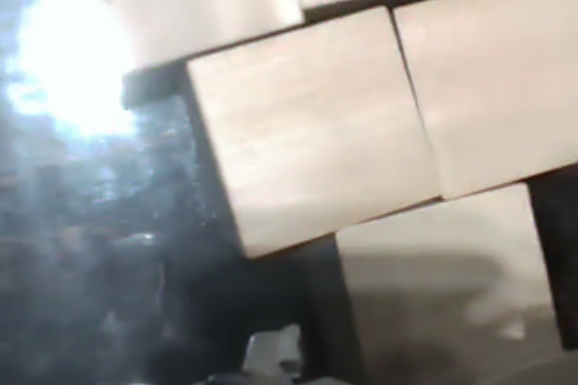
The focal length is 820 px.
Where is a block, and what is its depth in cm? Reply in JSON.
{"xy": [316, 140], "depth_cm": 23.2}
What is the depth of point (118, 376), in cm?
27.7
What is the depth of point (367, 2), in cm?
24.3
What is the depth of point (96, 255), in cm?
27.6
